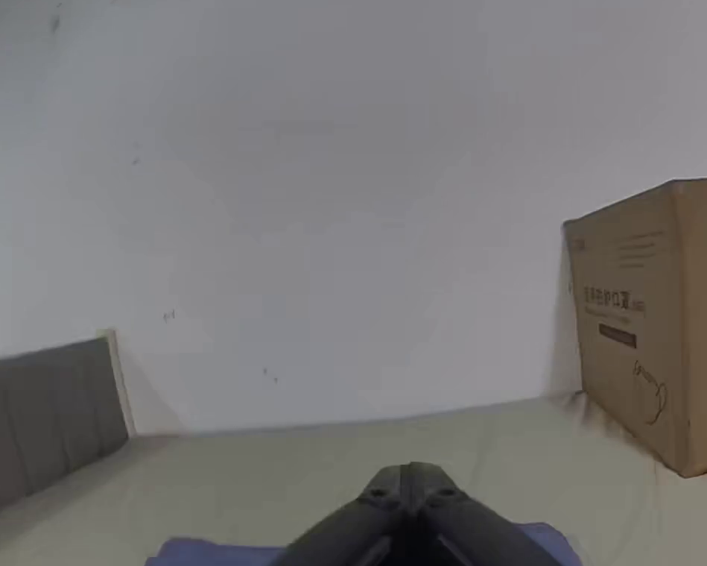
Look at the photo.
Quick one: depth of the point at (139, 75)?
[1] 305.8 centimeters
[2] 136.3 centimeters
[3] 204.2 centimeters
2
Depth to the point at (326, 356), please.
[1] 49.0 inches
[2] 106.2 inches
1
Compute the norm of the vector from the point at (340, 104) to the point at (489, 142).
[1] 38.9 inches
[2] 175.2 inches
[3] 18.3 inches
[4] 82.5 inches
3
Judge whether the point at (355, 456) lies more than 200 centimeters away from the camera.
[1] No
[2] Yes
1
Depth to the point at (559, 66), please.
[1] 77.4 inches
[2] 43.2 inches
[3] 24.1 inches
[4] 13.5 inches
2
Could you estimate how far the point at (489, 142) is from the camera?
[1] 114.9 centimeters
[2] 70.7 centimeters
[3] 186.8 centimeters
1
